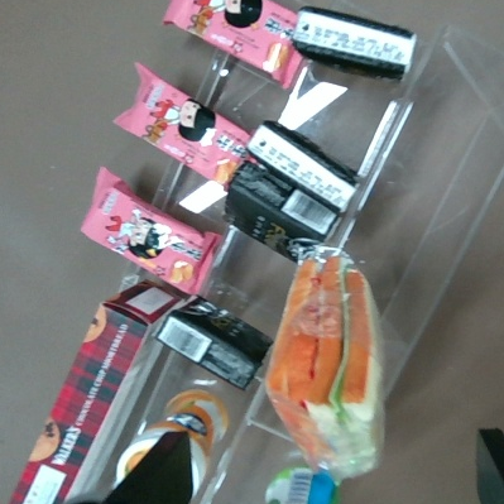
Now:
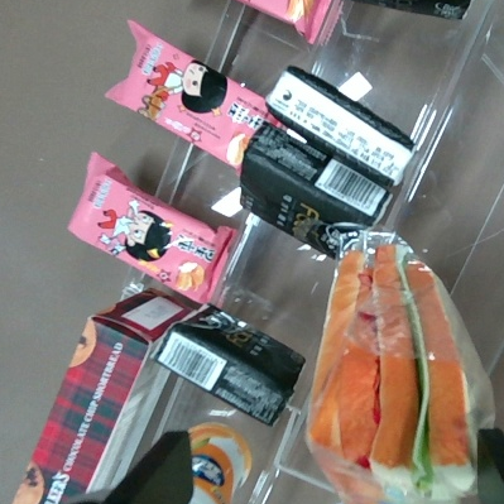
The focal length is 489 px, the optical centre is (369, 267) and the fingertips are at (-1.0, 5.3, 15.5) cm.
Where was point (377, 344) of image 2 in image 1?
[317, 328]
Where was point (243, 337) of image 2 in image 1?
[224, 322]
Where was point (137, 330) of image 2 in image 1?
[138, 314]
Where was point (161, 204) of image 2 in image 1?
[157, 211]
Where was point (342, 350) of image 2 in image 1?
[293, 332]
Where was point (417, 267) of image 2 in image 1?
[354, 274]
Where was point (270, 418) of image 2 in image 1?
[244, 384]
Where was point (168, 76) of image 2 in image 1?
[168, 110]
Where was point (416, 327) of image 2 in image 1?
[345, 318]
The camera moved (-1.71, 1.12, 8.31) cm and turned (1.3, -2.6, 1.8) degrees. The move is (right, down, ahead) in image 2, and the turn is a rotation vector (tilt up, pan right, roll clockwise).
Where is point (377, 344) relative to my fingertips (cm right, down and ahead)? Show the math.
Match in image 1: (317, 328)
Lens distortion: small
Corrected for the turn = (317, 328) rotated by (-1.3, 2.6, -1.8) degrees = (341, 340)
Shift in x = 341 − 377 = -36 px
Pixels from centre = 341 − 369 = -28 px
Depth = (focal length × move right − pixels from centre × move ahead) / shift = (489 × (-1.71) − (-28) × 8.31) / (-36) = (-836.19 − (-232.68)) / (-36) = -603.51 / (-36) = 16.8 cm
Right of the camera = (x − centre x) × depth / focal length = (377 − 369) × 16.8 / 489 = 0.3 cm
Down from the camera = (y − centre y) × depth / focal length = (344 − 267) × 16.8 / 489 = 2.6 cm
Offset = (right, down, depth) − fingertips = (0.3, 2.6, 16.8) − (-1.0, 5.3, 15.5) = (1.3, -2.7, 1.3) cm
Is that point where the fingertips would close? no
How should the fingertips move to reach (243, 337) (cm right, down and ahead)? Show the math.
Match in image 1: (224, 322)
Lens distortion: small
Corrected for the turn = (224, 322) rotated by (-1.3, 2.6, -1.8) degrees = (249, 337)
Shift in x = 249 − 243 = 6 px, too small to triangulate
Depth ≈ 27.5 cm
Right of the camera = (x − centre x) × depth / focal length = (243 − 369) × 27.5 / 489 = -7.1 cm
Down from the camera = (y − centre y) × depth / focal length = (337 − 267) × 27.5 / 489 = 3.9 cm
Offset = (right, down, depth) − fingertips = (-7.1, 3.9, 27.5) − (-1.0, 5.3, 15.5) = (-6.1, -1.4, 12.0) cm
Is that point where the fingertips would close? no
